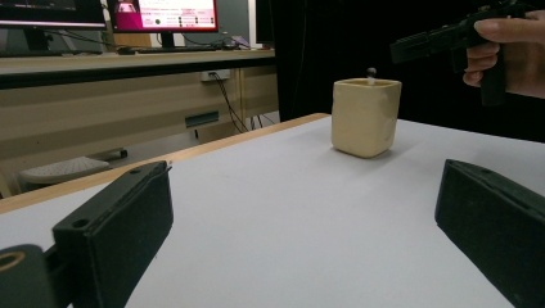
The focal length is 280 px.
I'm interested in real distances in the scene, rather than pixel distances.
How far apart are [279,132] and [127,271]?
1.601 feet

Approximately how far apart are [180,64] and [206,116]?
51.6 cm

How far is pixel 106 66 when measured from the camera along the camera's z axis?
1.076 m

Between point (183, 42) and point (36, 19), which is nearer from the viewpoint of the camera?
point (36, 19)

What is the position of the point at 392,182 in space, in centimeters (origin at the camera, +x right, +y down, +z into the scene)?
(15.1, 3.6, 35.2)

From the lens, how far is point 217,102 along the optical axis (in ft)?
5.313

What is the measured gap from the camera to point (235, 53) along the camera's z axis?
144.2cm

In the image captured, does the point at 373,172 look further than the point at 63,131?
No

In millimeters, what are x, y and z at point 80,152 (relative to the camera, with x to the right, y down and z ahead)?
(-855, -9, 1228)

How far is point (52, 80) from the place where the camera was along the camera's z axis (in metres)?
0.862

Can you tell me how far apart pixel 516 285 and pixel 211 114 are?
64.12 inches

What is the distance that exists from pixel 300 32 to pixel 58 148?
122.2 centimetres

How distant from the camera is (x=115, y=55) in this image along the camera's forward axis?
1215mm

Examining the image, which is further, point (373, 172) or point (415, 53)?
point (373, 172)

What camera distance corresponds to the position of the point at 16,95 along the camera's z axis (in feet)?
3.389

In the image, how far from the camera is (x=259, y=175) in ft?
1.246

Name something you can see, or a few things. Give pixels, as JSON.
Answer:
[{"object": "small dark knob", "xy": [372, 72]}]

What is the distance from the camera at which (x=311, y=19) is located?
4.428 feet
